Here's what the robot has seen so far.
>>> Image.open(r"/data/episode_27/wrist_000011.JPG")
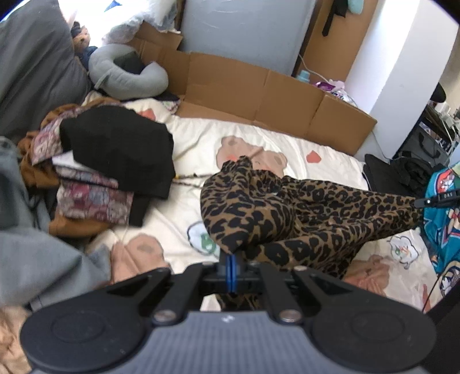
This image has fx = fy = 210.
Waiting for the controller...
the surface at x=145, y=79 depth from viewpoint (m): 0.546
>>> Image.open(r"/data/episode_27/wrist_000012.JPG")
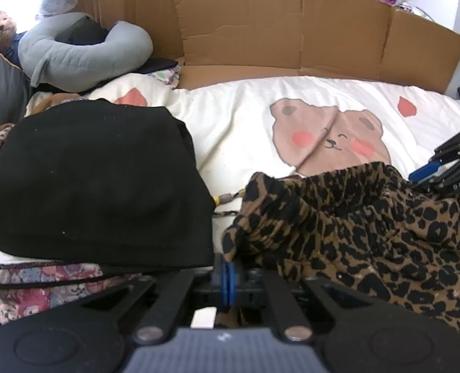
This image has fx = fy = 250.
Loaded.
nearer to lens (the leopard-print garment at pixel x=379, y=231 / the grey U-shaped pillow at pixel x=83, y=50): leopard-print garment
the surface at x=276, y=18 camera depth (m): 0.488
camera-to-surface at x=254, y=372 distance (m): 0.043
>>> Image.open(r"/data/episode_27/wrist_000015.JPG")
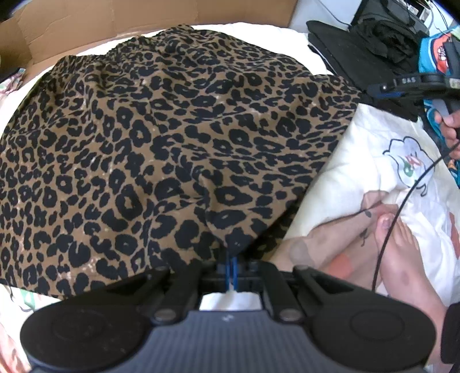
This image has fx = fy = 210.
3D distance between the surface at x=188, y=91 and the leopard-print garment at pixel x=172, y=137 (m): 0.084
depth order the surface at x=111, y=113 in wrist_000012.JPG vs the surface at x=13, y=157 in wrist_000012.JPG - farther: surface at x=111, y=113 in wrist_000012.JPG
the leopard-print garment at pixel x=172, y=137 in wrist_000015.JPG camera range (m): 0.211
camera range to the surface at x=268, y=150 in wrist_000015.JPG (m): 0.231
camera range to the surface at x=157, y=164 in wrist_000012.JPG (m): 0.245
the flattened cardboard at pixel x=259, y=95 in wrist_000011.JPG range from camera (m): 0.718
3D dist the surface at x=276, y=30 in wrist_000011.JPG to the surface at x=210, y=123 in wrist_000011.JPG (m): 0.430
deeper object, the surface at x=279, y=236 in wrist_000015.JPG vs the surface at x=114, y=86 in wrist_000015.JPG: surface at x=114, y=86 in wrist_000015.JPG
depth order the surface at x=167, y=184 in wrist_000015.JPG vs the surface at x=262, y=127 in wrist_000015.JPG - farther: surface at x=262, y=127 in wrist_000015.JPG
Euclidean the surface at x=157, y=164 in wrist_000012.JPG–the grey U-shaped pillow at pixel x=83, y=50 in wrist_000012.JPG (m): 0.306
